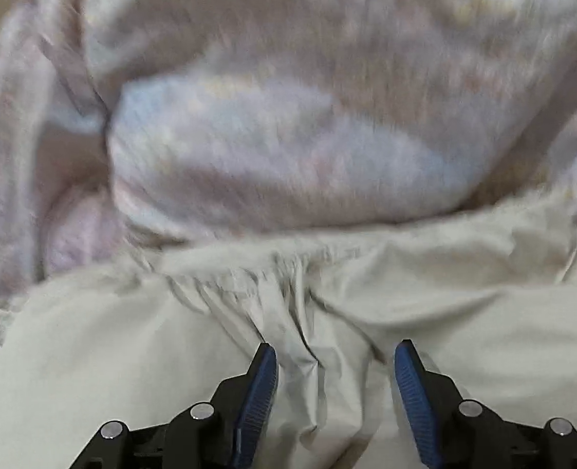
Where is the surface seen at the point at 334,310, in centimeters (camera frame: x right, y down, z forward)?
(2.0, 3.4, 13.8)

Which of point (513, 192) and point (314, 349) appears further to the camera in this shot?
point (513, 192)

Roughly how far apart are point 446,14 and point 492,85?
0.051m

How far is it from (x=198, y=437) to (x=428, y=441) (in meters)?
0.057

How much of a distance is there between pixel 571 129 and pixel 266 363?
0.248 meters

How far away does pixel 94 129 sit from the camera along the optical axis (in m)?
0.221

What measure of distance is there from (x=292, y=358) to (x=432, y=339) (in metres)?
0.063

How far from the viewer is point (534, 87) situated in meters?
0.133

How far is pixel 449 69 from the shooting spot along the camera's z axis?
149 millimetres

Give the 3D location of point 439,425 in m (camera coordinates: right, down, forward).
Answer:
(0.036, 0.046, 0.061)

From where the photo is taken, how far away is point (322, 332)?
0.132 meters

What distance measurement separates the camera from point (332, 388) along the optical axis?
115 mm

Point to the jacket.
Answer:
(516, 347)

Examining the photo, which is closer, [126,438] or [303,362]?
[126,438]

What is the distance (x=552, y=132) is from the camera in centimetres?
15.6

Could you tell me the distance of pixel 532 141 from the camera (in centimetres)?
16.1

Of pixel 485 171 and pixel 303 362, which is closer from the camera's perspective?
pixel 303 362

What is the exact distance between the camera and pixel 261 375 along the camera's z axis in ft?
0.299
